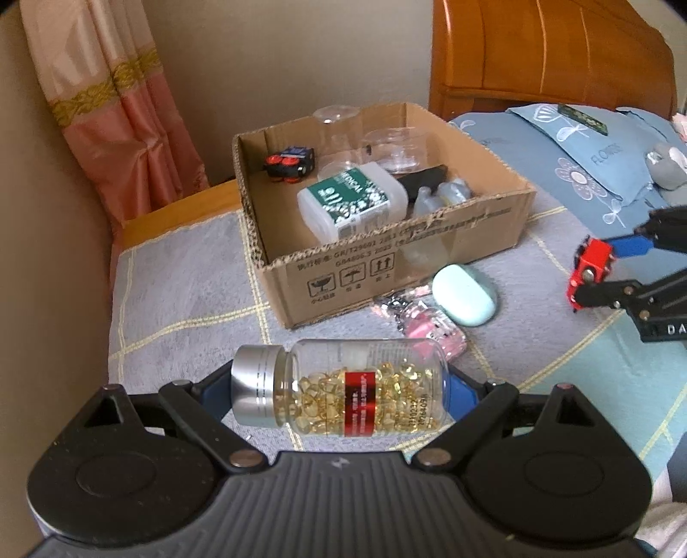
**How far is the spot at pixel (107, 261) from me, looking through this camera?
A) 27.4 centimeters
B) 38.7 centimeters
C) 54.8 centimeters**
C) 54.8 centimeters

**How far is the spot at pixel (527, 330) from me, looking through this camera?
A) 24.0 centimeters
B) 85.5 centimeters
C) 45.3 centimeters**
A) 24.0 centimeters

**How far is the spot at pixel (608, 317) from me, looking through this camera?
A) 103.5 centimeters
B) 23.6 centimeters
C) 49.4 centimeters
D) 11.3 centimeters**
B) 23.6 centimeters

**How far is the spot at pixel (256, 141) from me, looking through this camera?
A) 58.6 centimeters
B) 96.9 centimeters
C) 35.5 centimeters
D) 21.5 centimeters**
C) 35.5 centimeters

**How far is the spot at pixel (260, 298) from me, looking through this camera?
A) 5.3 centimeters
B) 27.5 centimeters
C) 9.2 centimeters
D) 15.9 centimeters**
B) 27.5 centimeters

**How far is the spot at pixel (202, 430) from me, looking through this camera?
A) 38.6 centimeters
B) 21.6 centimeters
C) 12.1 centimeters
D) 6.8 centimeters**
D) 6.8 centimeters

